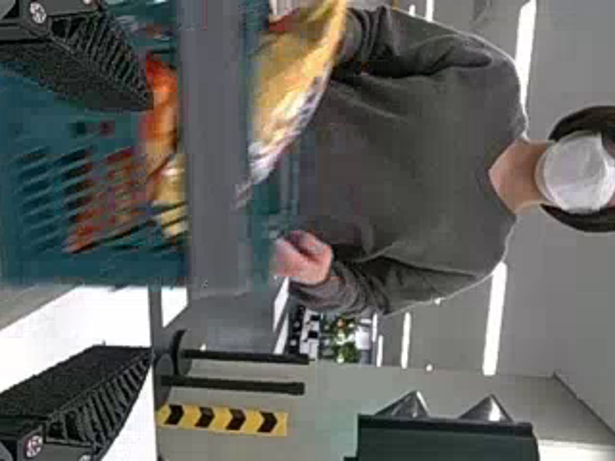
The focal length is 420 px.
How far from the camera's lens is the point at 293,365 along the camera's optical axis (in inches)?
123.07

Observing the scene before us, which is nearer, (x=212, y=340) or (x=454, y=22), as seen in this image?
(x=212, y=340)

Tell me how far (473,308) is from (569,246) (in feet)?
6.804

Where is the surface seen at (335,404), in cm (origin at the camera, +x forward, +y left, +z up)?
(263.5, -17.6, -110.2)

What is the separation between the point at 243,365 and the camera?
3.144 m

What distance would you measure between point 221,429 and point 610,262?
252.3cm

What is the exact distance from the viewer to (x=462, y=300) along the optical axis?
5.269 m

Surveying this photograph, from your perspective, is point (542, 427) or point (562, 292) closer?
point (542, 427)

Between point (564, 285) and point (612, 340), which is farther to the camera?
point (564, 285)

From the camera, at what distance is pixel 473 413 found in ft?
6.116

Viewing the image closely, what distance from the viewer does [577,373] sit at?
9.081 feet

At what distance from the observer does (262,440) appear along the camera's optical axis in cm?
246.9

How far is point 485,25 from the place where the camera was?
4.779 metres

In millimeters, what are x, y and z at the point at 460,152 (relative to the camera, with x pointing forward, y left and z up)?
(1002, -368, 188)

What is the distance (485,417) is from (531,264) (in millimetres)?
2059

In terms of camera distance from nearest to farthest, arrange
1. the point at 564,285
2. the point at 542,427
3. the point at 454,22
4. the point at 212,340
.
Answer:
1. the point at 542,427
2. the point at 564,285
3. the point at 212,340
4. the point at 454,22

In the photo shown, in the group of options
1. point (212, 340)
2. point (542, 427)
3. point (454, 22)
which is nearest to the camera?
point (542, 427)

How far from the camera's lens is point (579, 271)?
9.196ft

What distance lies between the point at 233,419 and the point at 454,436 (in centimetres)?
131.7

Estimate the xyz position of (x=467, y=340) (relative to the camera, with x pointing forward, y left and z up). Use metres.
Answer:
(4.984, -1.922, -1.326)

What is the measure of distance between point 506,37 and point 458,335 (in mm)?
3500

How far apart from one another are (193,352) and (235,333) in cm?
158.3

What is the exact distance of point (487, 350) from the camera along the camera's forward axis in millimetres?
4258
